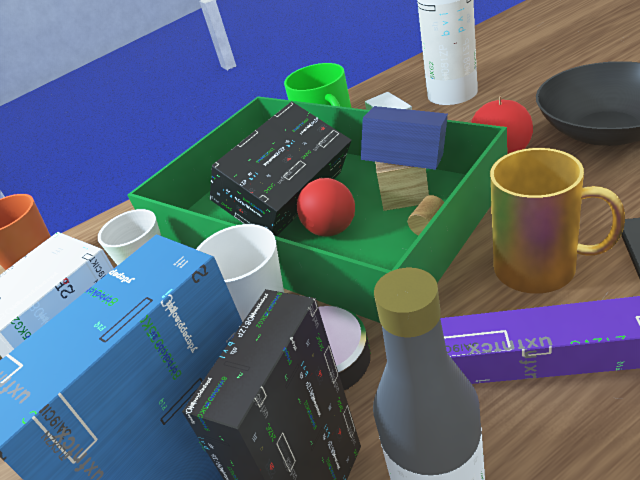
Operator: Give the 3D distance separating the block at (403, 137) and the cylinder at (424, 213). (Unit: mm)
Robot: Somewhere around 88 mm.
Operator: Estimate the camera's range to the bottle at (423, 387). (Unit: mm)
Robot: 296 mm or so.
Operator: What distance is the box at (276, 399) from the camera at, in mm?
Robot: Roughly 338 mm.
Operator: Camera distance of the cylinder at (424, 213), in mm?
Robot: Roughly 636 mm.
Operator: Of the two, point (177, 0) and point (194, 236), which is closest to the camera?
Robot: Point (194, 236).
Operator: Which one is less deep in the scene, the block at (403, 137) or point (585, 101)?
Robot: the block at (403, 137)
